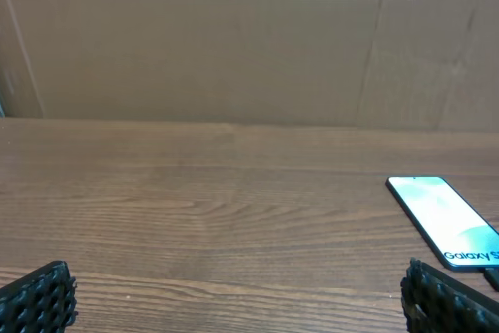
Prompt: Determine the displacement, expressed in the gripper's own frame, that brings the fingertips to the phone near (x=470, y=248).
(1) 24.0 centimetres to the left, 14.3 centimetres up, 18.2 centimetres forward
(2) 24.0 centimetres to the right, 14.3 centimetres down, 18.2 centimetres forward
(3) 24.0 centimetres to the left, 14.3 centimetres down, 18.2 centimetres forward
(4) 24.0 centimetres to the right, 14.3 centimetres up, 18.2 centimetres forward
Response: 2

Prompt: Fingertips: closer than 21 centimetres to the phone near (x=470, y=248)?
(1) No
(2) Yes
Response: 1

